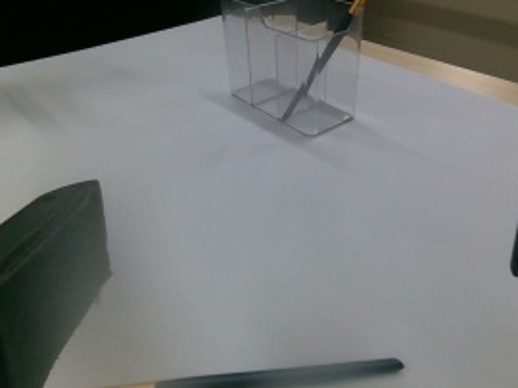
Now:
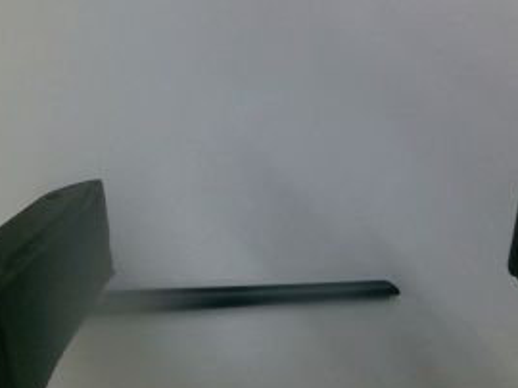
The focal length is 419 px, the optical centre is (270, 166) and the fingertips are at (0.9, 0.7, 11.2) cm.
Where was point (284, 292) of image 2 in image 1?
[294, 373]
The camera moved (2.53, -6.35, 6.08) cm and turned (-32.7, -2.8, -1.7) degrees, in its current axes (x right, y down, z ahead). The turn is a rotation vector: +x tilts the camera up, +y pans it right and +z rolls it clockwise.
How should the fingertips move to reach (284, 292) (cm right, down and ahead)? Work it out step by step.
Match in image 1: (294, 373)
Lens distortion: small
Without the rotation = (294, 373) rotated by (32.7, 2.8, 1.7) degrees = (310, 120)
Disparity in y = 120 − 292 = -172 px
Pixels from centre = 120 − 166 = -46 px
Depth = (focal length × move down − pixels from centre × move ahead) ÷ disparity = (419 × (-6.35) − (-46) × 6.08) ÷ (-172) = (-2660.65 − (-279.68)) ÷ (-172) = -2380.97 ÷ (-172) = 13.8 cm
Right of the camera = (x − centre x) × depth ÷ focal length = (284 − 270) × 13.8 ÷ 419 = 0.5 cm
Down from the camera = (y − centre y) × depth ÷ focal length = (292 − 166) × 13.8 ÷ 419 = 4.1 cm
From the fingertips = (right, down, depth) − fingertips = (0.5, 4.1, 13.8) − (0.9, 0.7, 11.2) = (-0.4, 3.4, 2.6) cm
If I closed now, would that point be between the fingertips? no
